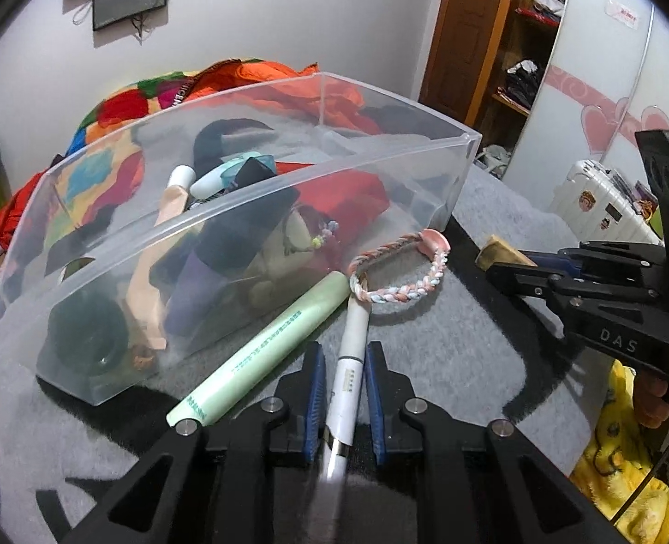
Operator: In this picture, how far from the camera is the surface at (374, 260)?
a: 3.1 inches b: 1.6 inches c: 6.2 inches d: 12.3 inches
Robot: c
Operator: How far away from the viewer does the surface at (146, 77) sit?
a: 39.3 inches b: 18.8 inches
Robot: a
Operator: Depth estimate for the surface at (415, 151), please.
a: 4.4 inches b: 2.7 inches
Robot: a
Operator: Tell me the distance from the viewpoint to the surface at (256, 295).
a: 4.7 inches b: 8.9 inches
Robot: a
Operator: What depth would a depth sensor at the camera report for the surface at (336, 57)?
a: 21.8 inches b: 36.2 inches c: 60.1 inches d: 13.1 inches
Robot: c
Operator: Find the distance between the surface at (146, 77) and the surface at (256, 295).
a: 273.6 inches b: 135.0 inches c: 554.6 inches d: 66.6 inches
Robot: d
